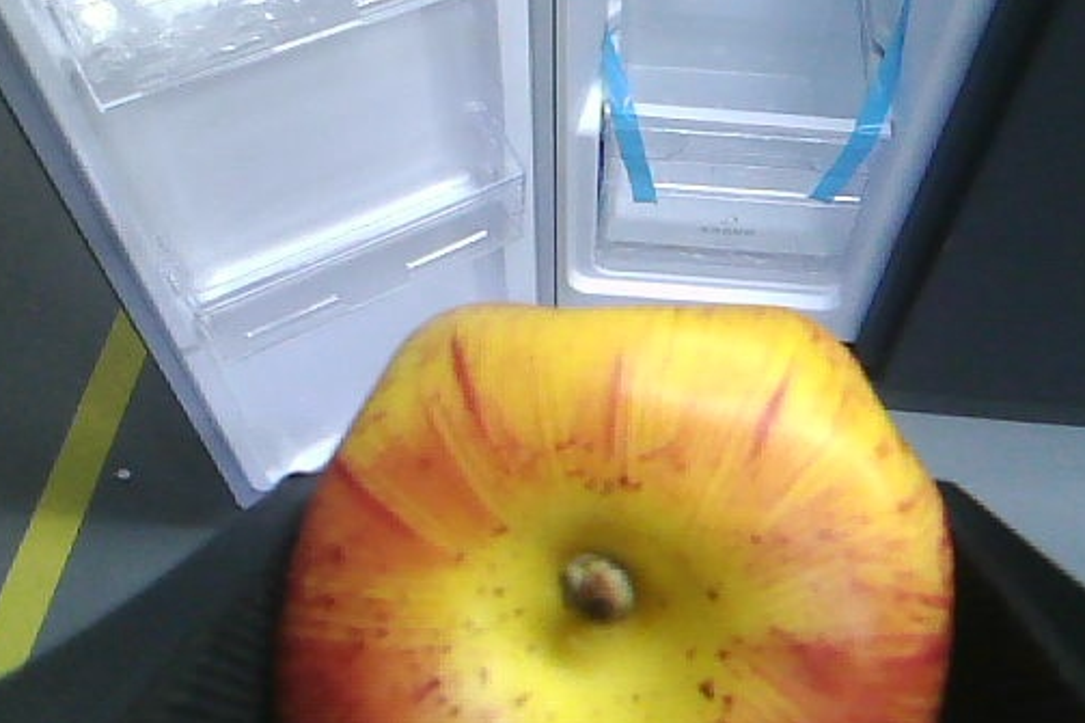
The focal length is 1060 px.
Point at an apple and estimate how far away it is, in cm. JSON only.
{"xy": [615, 560], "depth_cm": 8.6}
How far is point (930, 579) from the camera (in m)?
0.092
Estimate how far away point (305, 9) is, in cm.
62.6
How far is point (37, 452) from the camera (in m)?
1.243
